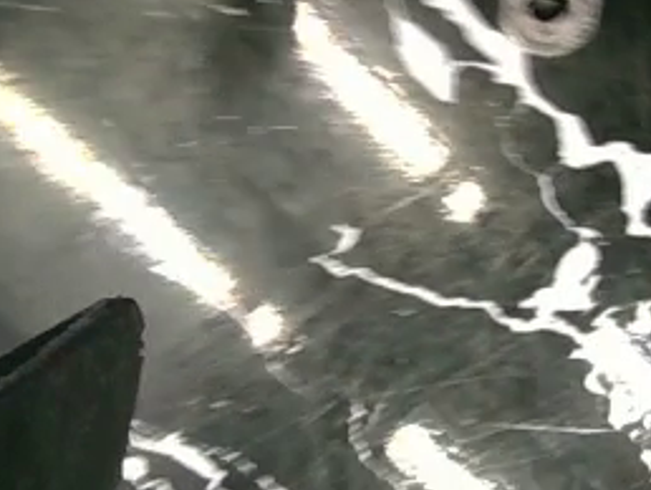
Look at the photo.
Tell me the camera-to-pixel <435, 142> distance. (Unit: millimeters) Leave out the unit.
169

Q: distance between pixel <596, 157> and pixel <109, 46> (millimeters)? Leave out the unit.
84

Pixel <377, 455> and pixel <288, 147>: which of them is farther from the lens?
pixel <377, 455>

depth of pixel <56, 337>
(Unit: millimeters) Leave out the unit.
130

